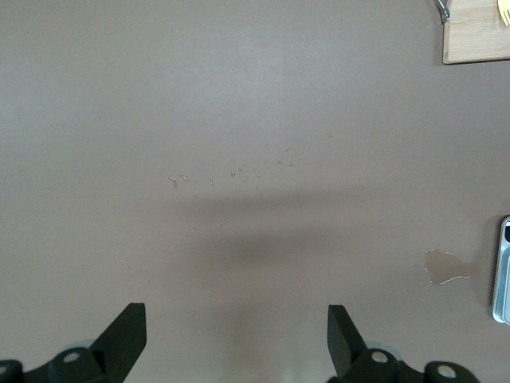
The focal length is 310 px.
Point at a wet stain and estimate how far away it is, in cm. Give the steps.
Position in the image: (446, 268)
Endpoints: (425, 263), (470, 276)
Size in pixels = √((470 - 425)² + (276 - 263)²) = 47 px
Physical size ≈ 8.8 cm
Depth = focal length × physical size / size in pixels = 310 × 8.8 / 47 = 58.0 cm
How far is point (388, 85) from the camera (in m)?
0.497
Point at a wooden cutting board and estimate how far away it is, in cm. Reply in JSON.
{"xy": [479, 32], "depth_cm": 46.9}
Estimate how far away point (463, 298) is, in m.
0.569
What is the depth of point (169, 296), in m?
0.591
